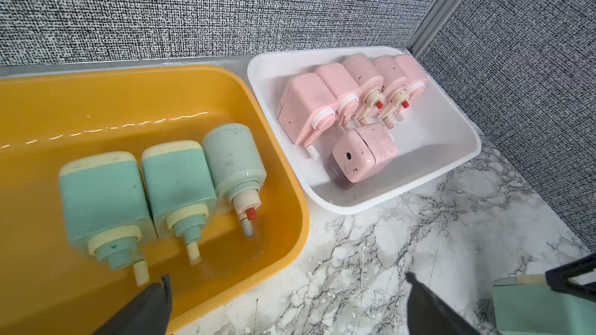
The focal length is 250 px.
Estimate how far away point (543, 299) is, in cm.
26.3
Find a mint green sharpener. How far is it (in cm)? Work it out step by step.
Position in the image: (105, 209)
Edges: (91, 156), (120, 269)
Span in pixels = sqrt((120 - 91)**2 + (269 - 156)**2) = 117 px
Real span ~ 8.6 cm
Distance from the camera = focal length * real span / span in pixels = 250 * 8.6 / 117 = 18.4 cm
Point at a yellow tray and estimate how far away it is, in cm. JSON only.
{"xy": [17, 296], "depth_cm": 20.5}
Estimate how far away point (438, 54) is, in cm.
65.8
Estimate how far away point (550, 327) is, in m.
0.25
